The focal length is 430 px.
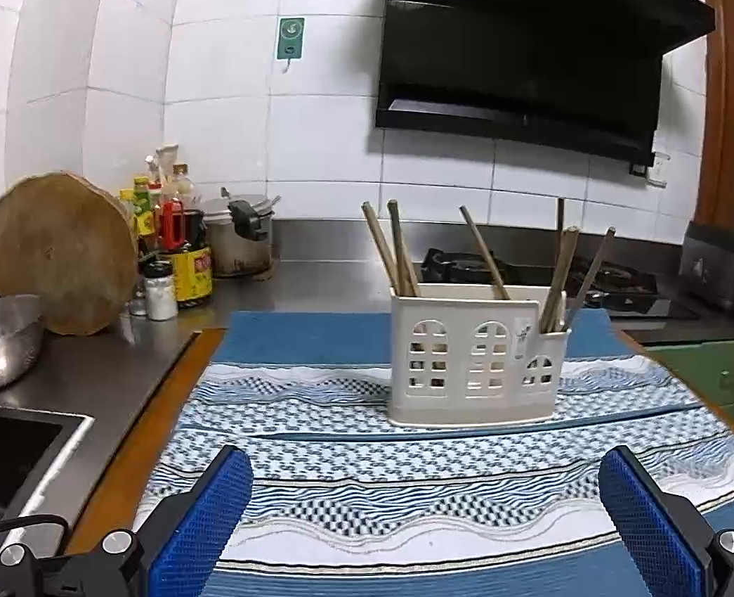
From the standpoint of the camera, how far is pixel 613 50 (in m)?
1.00

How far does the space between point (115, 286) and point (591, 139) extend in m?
1.29

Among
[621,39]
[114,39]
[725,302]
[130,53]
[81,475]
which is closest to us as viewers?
[81,475]

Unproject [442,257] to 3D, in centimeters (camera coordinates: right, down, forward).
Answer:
(19.3, -10.5, 109.7)

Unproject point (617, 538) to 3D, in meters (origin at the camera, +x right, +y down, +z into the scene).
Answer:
(0.208, 0.204, 0.282)

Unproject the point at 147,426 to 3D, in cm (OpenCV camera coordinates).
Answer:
(-26.5, 14.4, 45.1)

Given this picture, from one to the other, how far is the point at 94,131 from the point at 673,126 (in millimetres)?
1723

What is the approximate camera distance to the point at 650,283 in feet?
3.33

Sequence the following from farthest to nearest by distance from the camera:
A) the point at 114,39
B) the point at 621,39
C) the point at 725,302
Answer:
the point at 621,39 > the point at 725,302 > the point at 114,39

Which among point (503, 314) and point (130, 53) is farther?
point (130, 53)

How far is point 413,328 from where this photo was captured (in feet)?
1.38

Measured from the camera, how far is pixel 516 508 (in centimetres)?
33.3

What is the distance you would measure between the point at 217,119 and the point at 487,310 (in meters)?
1.04

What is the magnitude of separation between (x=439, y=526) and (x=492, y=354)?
0.597ft

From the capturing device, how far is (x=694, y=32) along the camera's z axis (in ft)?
2.64

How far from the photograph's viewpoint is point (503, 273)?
0.99m

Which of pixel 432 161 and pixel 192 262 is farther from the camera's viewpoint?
pixel 432 161

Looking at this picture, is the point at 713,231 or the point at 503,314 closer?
the point at 503,314

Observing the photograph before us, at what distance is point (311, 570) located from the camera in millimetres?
276

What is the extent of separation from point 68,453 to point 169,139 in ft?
3.26

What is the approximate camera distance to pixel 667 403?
460 mm

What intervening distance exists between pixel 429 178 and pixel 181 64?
0.82 metres

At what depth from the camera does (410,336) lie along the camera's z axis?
42.2 cm
